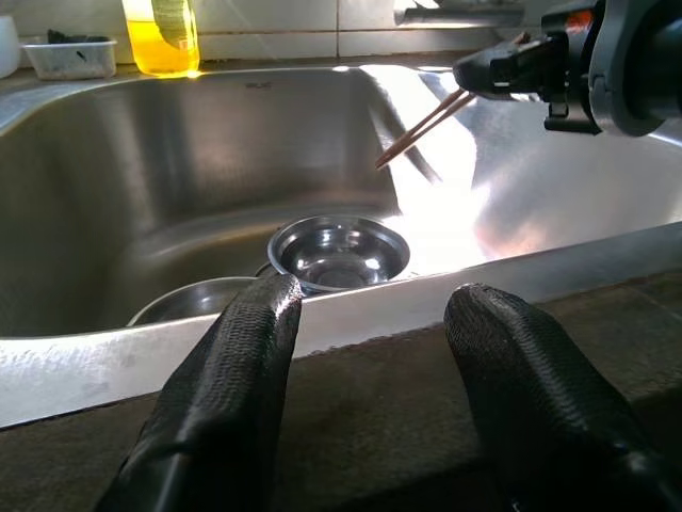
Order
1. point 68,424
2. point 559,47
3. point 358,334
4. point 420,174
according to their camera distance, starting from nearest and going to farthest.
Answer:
point 68,424, point 358,334, point 559,47, point 420,174

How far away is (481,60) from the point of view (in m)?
0.21

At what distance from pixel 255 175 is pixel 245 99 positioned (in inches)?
3.67

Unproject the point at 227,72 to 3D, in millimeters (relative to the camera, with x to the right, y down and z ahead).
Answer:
(-141, -213, 509)

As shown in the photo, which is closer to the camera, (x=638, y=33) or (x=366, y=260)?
(x=638, y=33)

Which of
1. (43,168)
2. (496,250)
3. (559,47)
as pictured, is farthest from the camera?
(496,250)

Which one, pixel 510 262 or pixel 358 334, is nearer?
pixel 358 334

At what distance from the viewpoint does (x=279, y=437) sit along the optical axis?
3.57 inches

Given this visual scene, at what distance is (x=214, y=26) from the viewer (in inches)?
20.89

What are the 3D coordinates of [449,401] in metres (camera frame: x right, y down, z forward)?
(0.024, 0.035, 0.100)

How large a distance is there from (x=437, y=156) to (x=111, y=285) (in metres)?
0.40

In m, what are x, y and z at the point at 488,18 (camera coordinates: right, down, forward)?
(0.171, -0.284, 0.525)

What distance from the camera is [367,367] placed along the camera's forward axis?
0.11 m

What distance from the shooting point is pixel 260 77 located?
1.706 feet

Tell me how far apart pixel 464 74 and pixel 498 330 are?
173 mm

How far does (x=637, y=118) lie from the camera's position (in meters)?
0.19

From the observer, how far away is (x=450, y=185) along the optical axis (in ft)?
1.77

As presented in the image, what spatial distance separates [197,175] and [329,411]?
1.563 ft

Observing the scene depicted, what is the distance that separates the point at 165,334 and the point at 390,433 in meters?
0.07

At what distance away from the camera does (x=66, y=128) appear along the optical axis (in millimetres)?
382

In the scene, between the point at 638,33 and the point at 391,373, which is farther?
the point at 638,33

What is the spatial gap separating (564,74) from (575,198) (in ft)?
0.66

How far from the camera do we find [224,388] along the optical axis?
0.06m
